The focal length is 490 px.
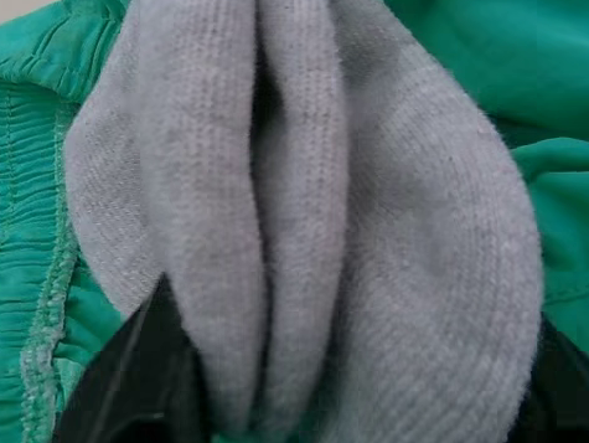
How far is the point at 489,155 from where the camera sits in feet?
0.223

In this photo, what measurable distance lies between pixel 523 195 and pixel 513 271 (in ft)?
0.041

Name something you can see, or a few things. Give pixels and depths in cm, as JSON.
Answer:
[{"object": "rolled socks", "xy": [311, 163], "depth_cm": 6.8}]

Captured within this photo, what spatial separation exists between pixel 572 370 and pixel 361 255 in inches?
1.24

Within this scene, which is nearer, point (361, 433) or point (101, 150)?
point (361, 433)

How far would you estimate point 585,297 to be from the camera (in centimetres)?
8.7

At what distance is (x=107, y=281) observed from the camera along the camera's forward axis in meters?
0.104

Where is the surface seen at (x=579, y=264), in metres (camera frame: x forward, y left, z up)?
(0.089, -0.053, -0.008)

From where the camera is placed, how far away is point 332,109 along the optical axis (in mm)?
71

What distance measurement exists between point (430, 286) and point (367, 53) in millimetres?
43

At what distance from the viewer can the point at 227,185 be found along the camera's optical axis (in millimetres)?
64

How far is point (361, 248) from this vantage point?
0.237ft

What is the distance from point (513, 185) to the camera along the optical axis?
6.6cm

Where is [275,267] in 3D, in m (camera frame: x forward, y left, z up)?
(0.065, 0.002, -0.006)

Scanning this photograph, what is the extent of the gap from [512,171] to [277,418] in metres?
0.049

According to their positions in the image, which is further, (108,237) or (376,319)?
(108,237)

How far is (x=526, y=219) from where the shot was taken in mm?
64
